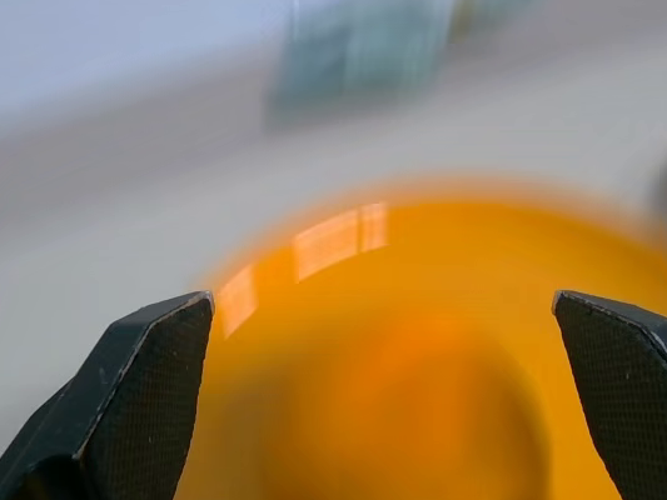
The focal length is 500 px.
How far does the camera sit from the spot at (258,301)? 21.0cm.
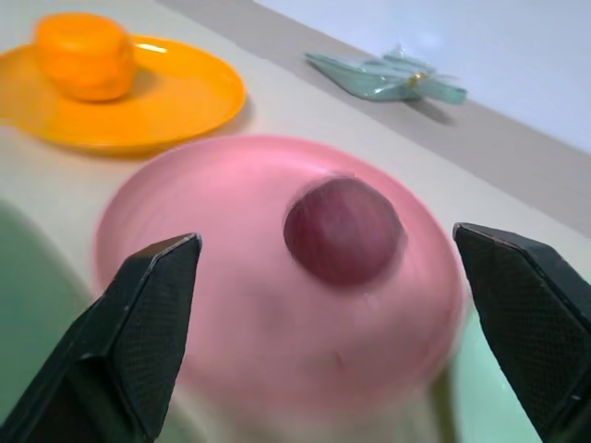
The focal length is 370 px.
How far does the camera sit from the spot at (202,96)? 34.1cm.
